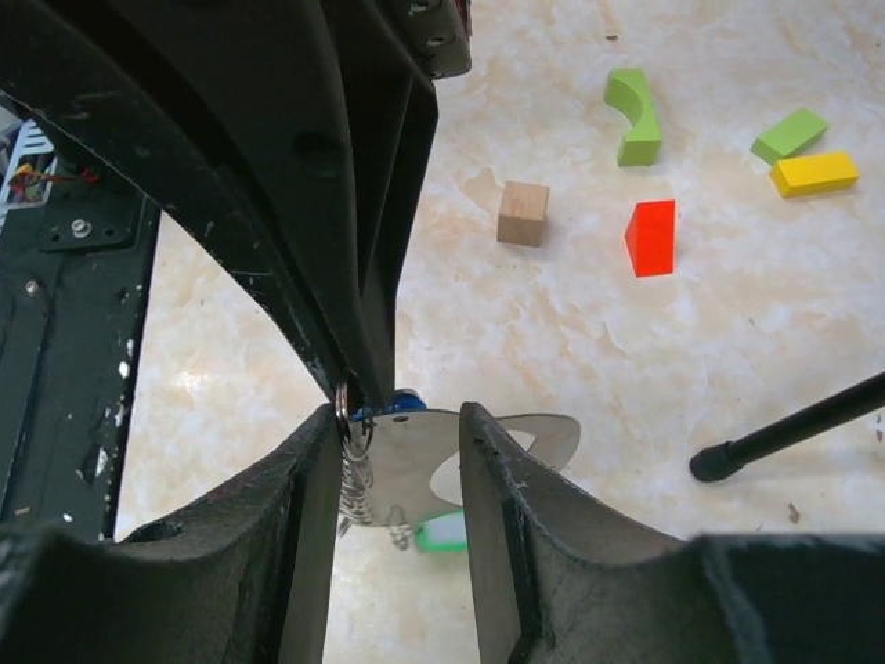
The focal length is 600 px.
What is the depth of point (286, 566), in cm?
7.5
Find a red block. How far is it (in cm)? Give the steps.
Position in the image: (650, 238)
Opposite edges: (650, 201), (650, 275)
Apparent size = 275 - 201 = 74 px
Real size ≈ 4.9 cm
Depth = focal length × real size / apparent size = 600 × 4.9 / 74 = 39.7 cm
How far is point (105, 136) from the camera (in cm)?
8.8
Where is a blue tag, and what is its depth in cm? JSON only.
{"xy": [396, 406], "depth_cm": 15.7}
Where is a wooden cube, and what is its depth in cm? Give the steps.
Position in the image: (523, 213)
Opposite edges: (519, 243), (526, 183)
Apparent size = √((526 - 519)² + (243 - 183)²) = 60 px
Real size ≈ 4.0 cm
Depth = focal length × real size / apparent size = 600 × 4.0 / 60 = 40.0 cm
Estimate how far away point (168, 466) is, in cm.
36.0
